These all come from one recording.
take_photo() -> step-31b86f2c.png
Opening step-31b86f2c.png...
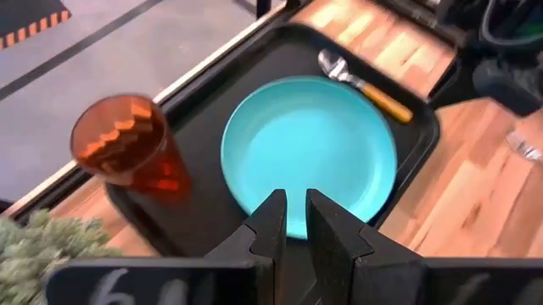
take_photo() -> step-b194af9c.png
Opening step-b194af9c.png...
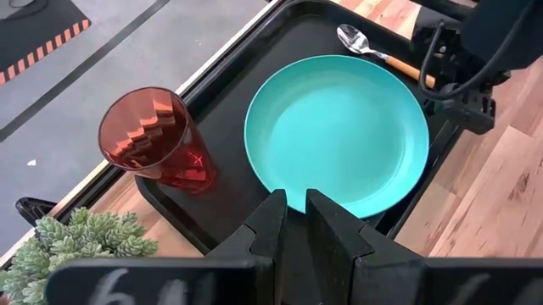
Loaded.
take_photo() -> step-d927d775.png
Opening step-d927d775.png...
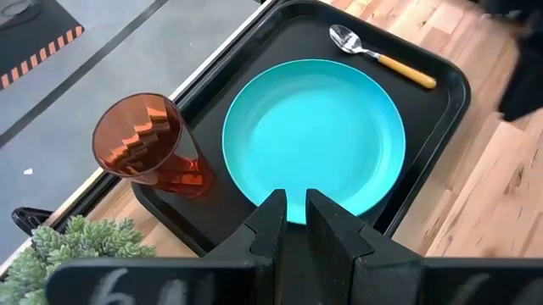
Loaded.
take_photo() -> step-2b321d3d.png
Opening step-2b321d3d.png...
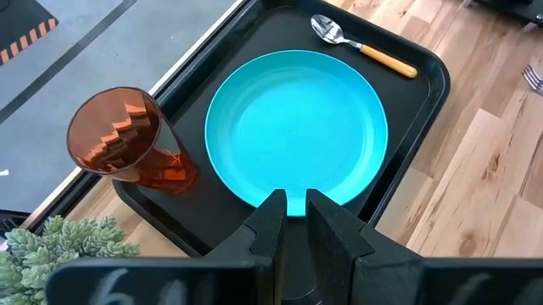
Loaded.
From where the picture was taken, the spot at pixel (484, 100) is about 17 in away.
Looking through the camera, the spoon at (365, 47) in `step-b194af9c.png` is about 18 in away.
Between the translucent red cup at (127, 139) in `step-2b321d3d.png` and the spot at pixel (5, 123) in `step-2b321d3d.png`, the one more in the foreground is the translucent red cup at (127, 139) in `step-2b321d3d.png`.
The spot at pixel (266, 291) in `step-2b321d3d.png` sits 2 in from the camera.
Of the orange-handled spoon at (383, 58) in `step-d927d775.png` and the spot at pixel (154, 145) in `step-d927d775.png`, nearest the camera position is the spot at pixel (154, 145) in `step-d927d775.png`.
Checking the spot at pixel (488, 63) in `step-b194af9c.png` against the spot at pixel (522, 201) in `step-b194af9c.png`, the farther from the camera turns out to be the spot at pixel (522, 201) in `step-b194af9c.png`.
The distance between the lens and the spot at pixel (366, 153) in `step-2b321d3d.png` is 15 in.
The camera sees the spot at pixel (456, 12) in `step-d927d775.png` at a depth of 20 in.
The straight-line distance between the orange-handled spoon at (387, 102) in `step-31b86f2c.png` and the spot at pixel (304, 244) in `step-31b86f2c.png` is 11 in.
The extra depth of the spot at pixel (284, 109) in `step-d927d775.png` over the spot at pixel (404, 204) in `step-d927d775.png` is 3 in.
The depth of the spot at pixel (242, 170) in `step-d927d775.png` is 15 in.
